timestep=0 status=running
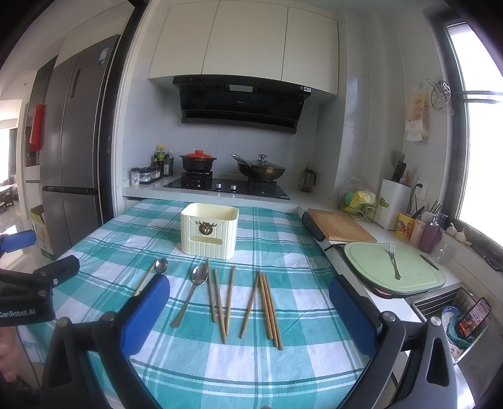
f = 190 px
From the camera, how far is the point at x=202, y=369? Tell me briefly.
The point at x=202, y=369 sits 22.8 centimetres from the camera.
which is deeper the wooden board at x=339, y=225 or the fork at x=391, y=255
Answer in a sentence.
Ranking the wooden board at x=339, y=225 and the fork at x=391, y=255 by depth, the farther comes out as the wooden board.
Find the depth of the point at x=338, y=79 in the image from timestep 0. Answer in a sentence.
Along the camera's viewing axis, the point at x=338, y=79 in the image from timestep 0 is 93.3 centimetres out.
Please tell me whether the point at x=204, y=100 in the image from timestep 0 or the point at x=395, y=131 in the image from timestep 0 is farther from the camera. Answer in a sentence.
Comparing the point at x=204, y=100 in the image from timestep 0 with the point at x=395, y=131 in the image from timestep 0, the object at greater depth is the point at x=204, y=100 in the image from timestep 0.
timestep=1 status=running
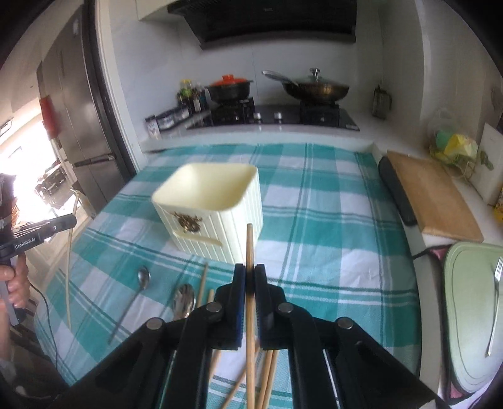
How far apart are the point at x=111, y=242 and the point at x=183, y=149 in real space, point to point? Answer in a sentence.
The Euclidean distance from the point at x=111, y=242 to the point at x=183, y=149 measures 50.9 centimetres.
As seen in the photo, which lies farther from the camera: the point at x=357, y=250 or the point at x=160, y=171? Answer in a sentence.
From the camera's viewpoint, the farther of the point at x=357, y=250 and the point at x=160, y=171 is the point at x=160, y=171.
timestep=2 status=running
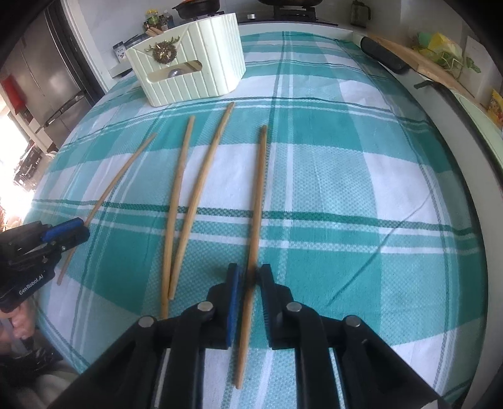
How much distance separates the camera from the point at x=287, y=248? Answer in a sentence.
The camera sees the point at x=287, y=248 at a depth of 13.3 centimetres.
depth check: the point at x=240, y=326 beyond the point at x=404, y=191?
no
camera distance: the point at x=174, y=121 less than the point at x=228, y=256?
no
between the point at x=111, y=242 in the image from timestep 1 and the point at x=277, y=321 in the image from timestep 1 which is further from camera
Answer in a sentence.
Looking at the point at x=111, y=242 in the image from timestep 1 and the point at x=277, y=321 in the image from timestep 1, the one further back is the point at x=111, y=242 in the image from timestep 1.
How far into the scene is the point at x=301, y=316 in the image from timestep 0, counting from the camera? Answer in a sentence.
The range from the camera to the point at x=301, y=316 in the image from timestep 0 is 37.0 centimetres.
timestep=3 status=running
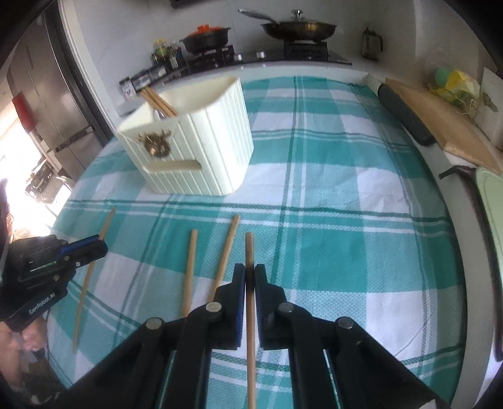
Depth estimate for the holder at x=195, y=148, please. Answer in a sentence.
The holder at x=195, y=148 has a depth from the camera of 19.3 centimetres.
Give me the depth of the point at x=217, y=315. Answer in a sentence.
The point at x=217, y=315 lies at roughly 6.7 centimetres from the camera.
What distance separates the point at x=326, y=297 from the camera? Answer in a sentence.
In camera coordinates, the point at x=326, y=297 has a depth of 16.3 centimetres.
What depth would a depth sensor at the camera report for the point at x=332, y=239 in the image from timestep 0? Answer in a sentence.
In camera coordinates, the point at x=332, y=239 in the image from timestep 0 has a depth of 60.7 centimetres.
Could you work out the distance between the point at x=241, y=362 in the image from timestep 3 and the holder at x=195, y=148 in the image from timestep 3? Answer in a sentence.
The segment joining the point at x=241, y=362 in the image from timestep 3 and the holder at x=195, y=148 in the image from timestep 3 has a length of 22.1 centimetres.
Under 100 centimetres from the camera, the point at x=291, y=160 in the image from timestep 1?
yes
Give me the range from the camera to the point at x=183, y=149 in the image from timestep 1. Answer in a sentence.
The distance between the lens and the point at x=183, y=149 in the image from timestep 1 is 76.1 centimetres.
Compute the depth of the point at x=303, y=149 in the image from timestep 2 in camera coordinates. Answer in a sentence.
The point at x=303, y=149 in the image from timestep 2 sits 17.2 centimetres from the camera.
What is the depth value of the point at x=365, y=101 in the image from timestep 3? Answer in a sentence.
The distance from the camera to the point at x=365, y=101 in the image from timestep 3 is 36.8 centimetres.
